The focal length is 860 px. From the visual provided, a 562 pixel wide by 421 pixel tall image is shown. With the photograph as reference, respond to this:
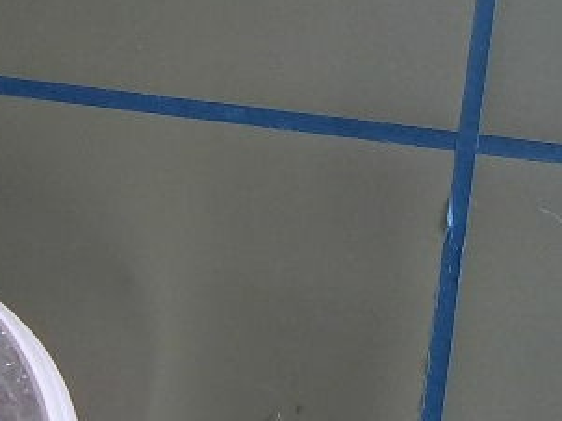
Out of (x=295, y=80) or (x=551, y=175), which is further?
(x=295, y=80)

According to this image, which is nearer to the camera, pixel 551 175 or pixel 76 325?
pixel 551 175

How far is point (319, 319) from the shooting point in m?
0.425

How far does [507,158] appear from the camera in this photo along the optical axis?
42.1cm

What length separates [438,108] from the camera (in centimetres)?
43.1

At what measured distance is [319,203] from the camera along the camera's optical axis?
17.11 inches

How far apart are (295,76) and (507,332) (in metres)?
0.169

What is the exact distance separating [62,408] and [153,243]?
100 millimetres

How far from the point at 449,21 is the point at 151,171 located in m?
0.174

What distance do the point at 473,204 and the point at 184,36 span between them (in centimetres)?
17.8

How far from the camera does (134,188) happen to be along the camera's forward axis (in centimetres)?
45.3

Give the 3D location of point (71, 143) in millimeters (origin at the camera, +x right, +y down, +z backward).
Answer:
(-108, -35, -463)

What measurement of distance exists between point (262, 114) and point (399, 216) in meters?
0.089

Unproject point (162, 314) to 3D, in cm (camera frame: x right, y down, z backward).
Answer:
(-5.8, 5.1, -44.0)

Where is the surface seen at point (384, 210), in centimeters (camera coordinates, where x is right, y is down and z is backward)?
(5.2, 0.0, -42.8)

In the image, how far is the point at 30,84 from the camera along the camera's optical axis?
0.473 meters

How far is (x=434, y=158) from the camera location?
0.428 m

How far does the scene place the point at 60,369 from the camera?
444 millimetres

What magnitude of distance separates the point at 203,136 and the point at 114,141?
4.7 centimetres

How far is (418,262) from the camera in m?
0.421
